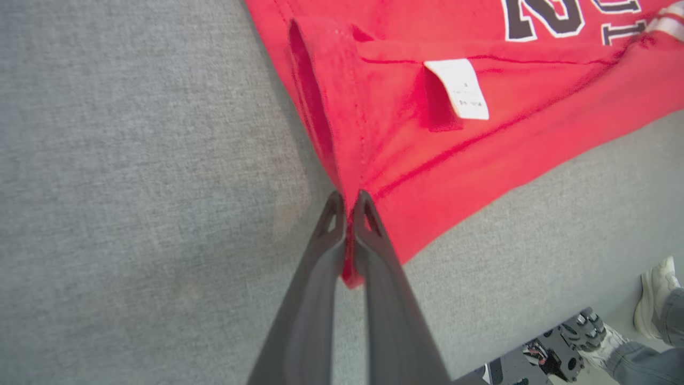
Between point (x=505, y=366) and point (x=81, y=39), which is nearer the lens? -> point (x=81, y=39)
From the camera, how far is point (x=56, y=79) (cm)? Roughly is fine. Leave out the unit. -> 9
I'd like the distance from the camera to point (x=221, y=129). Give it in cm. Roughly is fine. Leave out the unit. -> 11
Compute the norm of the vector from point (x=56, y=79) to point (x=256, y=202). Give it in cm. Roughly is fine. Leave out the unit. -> 9
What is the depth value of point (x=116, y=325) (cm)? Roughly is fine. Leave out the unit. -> 10
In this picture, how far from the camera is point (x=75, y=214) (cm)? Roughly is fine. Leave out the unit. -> 10
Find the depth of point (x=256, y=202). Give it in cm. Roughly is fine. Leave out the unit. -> 12
